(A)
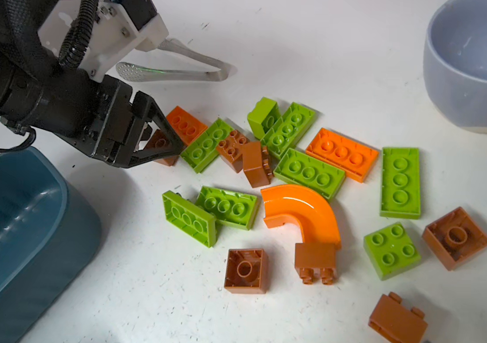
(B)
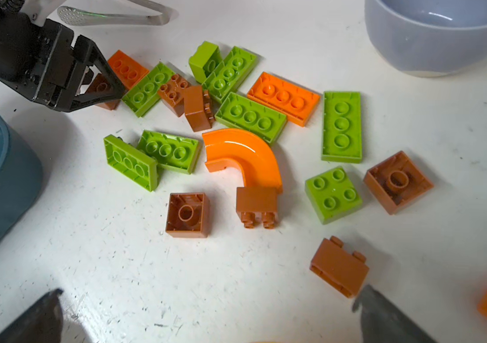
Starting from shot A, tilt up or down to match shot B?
Down.

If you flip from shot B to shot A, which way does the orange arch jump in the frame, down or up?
Down.

